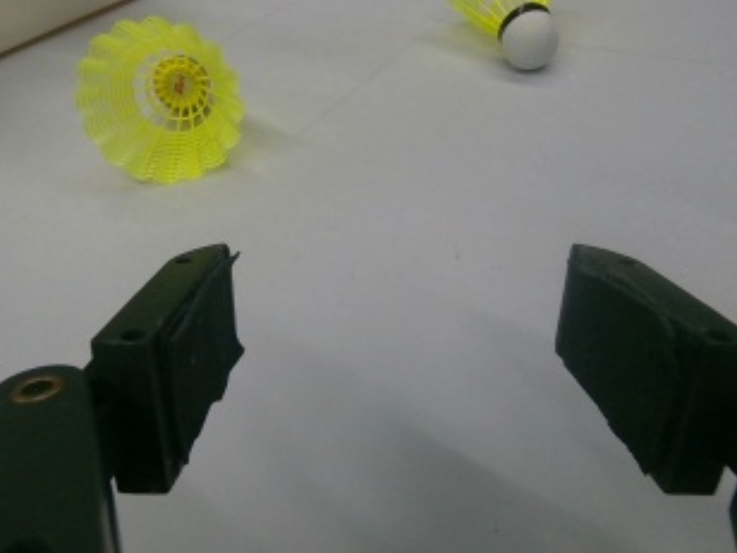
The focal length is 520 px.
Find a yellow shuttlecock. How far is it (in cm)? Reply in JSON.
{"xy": [156, 99], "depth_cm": 24.4}
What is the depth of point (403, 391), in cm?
13.9
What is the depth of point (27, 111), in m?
0.29
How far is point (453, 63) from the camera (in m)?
0.28
